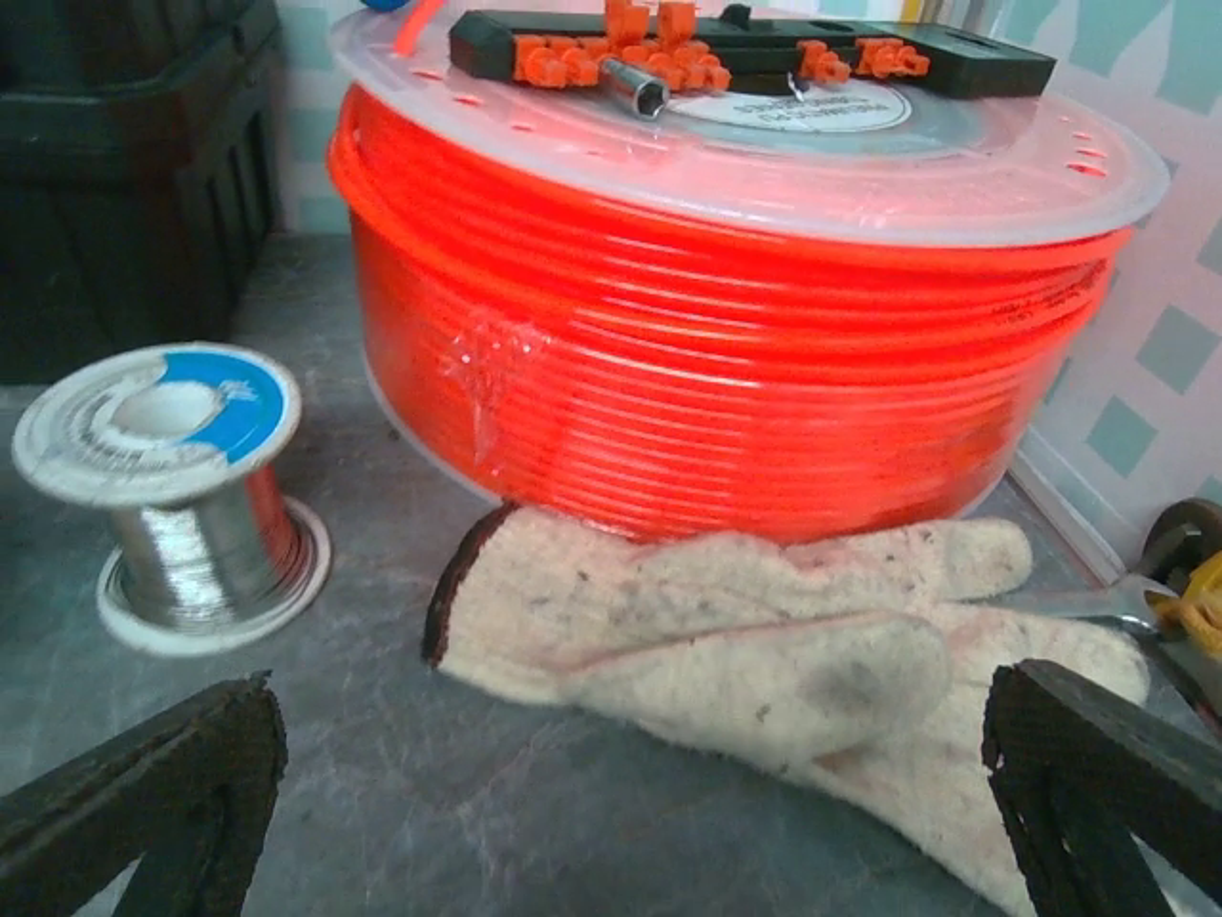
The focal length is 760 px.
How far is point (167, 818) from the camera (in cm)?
7.9
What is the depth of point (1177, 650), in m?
0.243
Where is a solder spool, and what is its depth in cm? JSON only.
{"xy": [163, 438], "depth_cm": 18.7}
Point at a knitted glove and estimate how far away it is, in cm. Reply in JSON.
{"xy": [821, 663], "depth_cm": 20.1}
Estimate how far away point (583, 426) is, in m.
0.229
